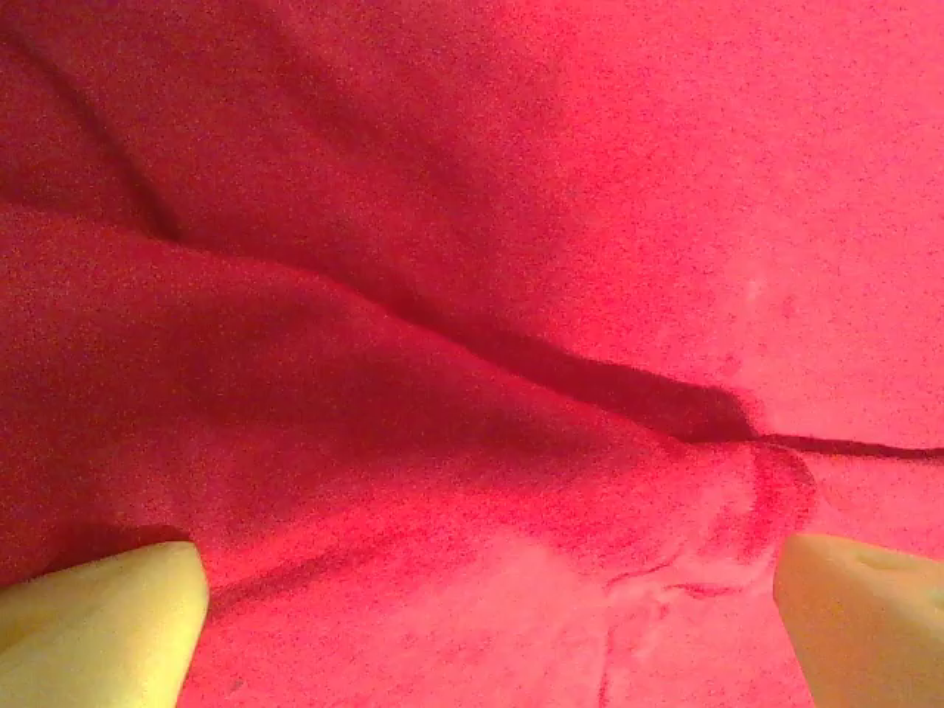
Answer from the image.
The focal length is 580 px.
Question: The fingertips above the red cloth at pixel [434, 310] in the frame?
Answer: No.

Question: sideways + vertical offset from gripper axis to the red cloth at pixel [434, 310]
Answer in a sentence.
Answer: Aligning the claw with the red cloth at pixel [434, 310] in the gripper's frame takes 0.01 meters to the left and 0.03 meters up.

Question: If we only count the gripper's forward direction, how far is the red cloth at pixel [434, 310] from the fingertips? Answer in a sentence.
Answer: The forward offset of the red cloth from the gripper's fingertips along the tool axis is 0.04 meters.

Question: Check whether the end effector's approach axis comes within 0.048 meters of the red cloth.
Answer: Yes.

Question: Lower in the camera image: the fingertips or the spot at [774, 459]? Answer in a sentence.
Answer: In the camera image, the fingertips appear lower than the spot at [774, 459].

